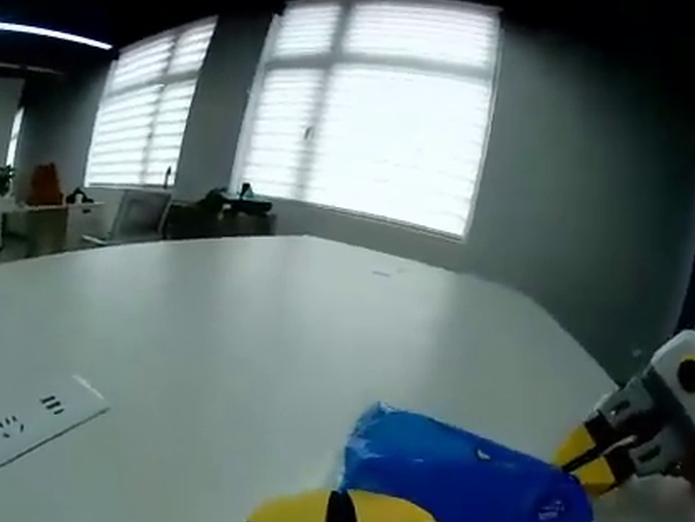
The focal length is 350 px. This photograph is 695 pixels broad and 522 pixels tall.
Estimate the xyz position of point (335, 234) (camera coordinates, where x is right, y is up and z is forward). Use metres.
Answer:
(-0.078, 0.179, 2.360)

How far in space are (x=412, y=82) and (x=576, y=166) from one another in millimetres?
1190

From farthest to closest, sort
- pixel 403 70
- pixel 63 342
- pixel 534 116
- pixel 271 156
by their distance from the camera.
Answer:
pixel 271 156 → pixel 403 70 → pixel 534 116 → pixel 63 342

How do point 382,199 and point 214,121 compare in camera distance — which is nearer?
point 382,199

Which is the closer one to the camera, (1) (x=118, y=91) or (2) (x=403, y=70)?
(2) (x=403, y=70)

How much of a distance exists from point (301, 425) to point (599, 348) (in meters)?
2.201

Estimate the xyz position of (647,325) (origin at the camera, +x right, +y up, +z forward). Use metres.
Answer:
(1.889, -0.287, 1.580)

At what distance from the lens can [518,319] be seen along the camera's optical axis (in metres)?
0.870

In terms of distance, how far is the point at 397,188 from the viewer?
2238 mm

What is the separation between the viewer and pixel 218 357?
32.7cm

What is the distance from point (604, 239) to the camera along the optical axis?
1710mm

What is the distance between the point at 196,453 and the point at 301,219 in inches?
91.30

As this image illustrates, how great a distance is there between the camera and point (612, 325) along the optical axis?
1.685m

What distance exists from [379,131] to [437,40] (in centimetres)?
84.4

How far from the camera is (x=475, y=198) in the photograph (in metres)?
2.014

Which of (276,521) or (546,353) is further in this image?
(546,353)

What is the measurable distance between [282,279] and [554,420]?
22.42 inches

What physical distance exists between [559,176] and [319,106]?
169.8cm

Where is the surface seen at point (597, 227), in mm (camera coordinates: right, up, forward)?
(1496, 278, 1727)

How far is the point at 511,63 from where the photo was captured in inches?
74.08

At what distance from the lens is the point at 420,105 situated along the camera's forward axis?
215.9cm

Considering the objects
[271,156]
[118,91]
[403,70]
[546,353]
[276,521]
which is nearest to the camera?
[276,521]

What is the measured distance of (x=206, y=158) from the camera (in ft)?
9.118
